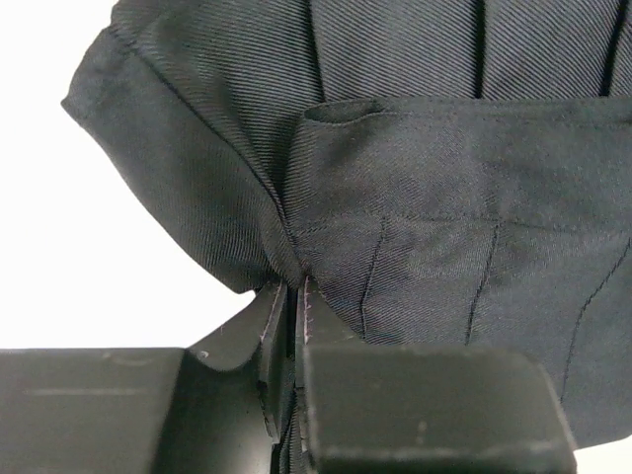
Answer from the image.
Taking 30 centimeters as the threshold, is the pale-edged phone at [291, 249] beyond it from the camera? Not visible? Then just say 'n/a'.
n/a
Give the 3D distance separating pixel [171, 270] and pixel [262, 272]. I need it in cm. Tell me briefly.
Looks like 3.4 centimeters.
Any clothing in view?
yes
